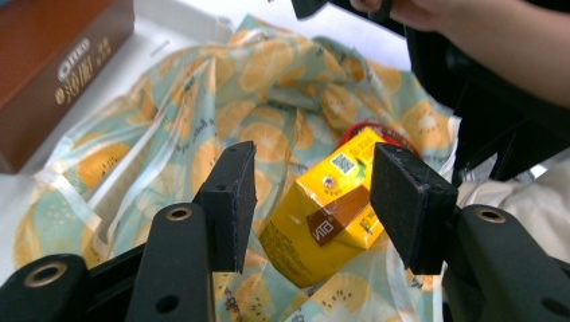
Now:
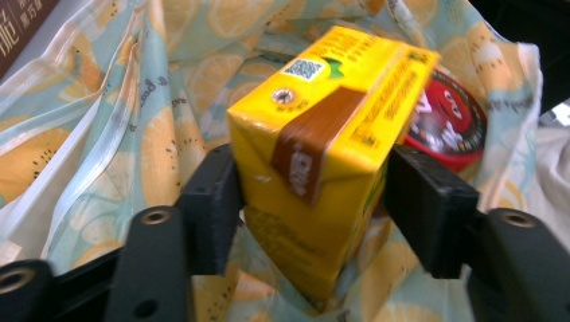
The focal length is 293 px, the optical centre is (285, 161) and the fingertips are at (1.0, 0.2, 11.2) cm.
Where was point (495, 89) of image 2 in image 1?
[427, 147]
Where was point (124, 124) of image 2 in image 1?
[174, 145]
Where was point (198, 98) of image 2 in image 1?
[218, 131]
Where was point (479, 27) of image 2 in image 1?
[423, 103]
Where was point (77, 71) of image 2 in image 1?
[141, 105]
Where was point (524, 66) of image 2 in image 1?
[450, 134]
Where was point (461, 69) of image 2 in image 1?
[414, 129]
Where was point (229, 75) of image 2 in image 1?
[243, 116]
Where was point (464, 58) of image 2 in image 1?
[414, 122]
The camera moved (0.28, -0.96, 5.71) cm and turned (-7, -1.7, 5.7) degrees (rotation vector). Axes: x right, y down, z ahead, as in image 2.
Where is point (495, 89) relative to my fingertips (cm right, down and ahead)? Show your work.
Same point in image 1: (427, 147)
Lens distortion: small
With the camera's turn undone = (427, 147) rotated by (7, 1.7, -5.7) degrees = (436, 95)
Parallax in x = 436 - 495 = -59 px
Pixels from centre = 436 - 285 = 151 px
Depth = (focal length × move right - pixels from centre × move ahead) / parallax = (293 × 0.28 - 151 × 5.71) / (-59) = (82.04 - 862.21) / (-59) = -780.17 / (-59) = 13.2 cm
Right of the camera ≈ 9.6 cm
Down from the camera ≈ -3.3 cm
Offset = (right, down, depth) - fingertips = (9.6, -3.3, 13.2) - (1.0, 0.2, 11.2) = (8.6, -3.5, 2.0) cm
If I closed now, would that point be between the fingertips? no
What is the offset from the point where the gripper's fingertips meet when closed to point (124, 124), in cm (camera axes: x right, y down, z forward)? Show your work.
Same point in image 1: (174, 145)
Lens distortion: small
With the camera's turn undone = (174, 145) rotated by (7, 1.7, -5.7) degrees = (180, 120)
Parallax in x = 180 - 124 = 56 px
Pixels from centre = 180 - 285 = -105 px
Depth = (focal length × move right - pixels from centre × move ahead) / parallax = (293 × 0.28 - (-105) × 5.71) / 56 = (82.04 - (-599.55)) / 56 = 681.59 / 56 = 12.2 cm
Right of the camera = (x - centre x) × depth / focal length = (124 - 285) × 12.2 / 293 = -6.7 cm
Down from the camera = (y - centre y) × depth / focal length = (124 - 161) × 12.2 / 293 = -1.5 cm
Offset = (right, down, depth) - fingertips = (-6.7, -1.5, 12.2) - (1.0, 0.2, 11.2) = (-7.7, -1.7, 1.0) cm
If I closed now, would that point be between the fingertips? no
